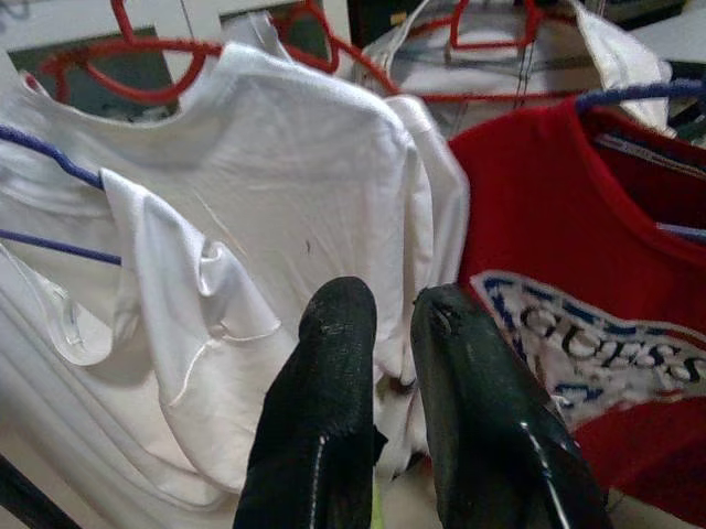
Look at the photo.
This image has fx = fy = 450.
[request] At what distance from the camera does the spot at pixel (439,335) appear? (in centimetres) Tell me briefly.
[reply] 7.6 centimeters or so.
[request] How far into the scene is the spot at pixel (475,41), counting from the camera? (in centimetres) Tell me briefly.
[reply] Around 48.7 centimeters.
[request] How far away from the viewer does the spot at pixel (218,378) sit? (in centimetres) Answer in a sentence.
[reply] Its depth is about 33.5 centimeters.
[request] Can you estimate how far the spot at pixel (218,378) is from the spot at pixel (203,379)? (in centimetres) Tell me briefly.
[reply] Estimated: 1.1 centimeters.
